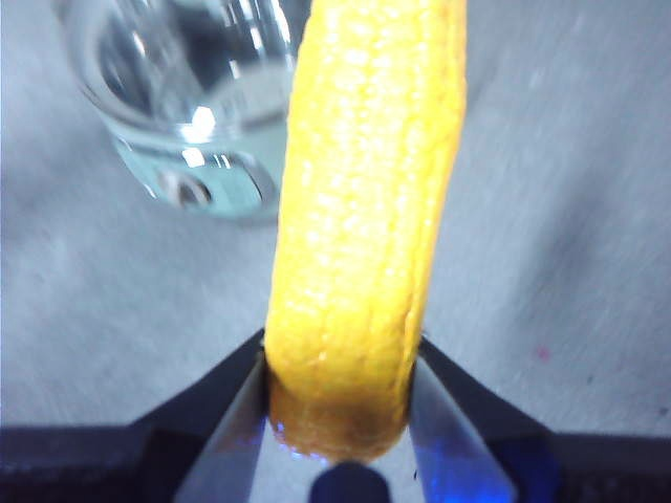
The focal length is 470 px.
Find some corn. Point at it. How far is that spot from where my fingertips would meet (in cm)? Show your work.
Where the fingertips would meet: at (347, 363), depth ≈ 12.3 cm
Corn: at (362, 232), depth ≈ 12.4 cm
Forward = object depth - fingertip depth = 12.4 - 12.3 = 0.1 cm
Right of the fingertips ≈ 0.4 cm
Down from the fingertips ≈ -3.4 cm
Distance = √(forward² + right² + down²) = √(0.1² + 0.4² + (-3.4)²) = 3.4 cm
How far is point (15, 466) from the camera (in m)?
0.062
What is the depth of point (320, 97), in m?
0.120
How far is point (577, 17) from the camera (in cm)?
48.6
